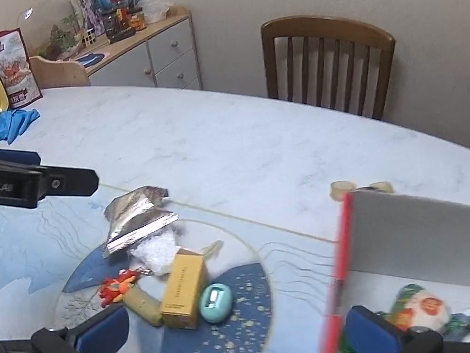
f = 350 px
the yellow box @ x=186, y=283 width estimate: 35 mm
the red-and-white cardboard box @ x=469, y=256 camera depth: 294 mm
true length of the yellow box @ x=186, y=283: 77 mm
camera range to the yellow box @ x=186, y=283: 331 mm
